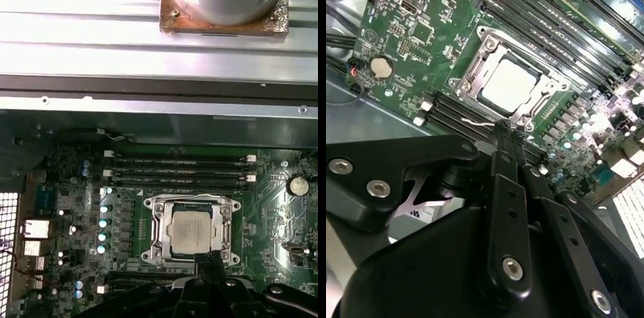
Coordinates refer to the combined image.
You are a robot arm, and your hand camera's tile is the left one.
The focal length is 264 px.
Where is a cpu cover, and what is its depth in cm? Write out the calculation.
Pixel: (158, 228)
Endpoints: (191, 195), (191, 261)
Size in pixels = 261 - 195 = 66 px
Actual size: about 6.7 cm
Depth = focal length * actual size / size in pixels = 264 * 6.7 / 66 = 26.8 cm
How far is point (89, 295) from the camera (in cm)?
26.7
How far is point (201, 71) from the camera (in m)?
0.32
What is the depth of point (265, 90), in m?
0.14
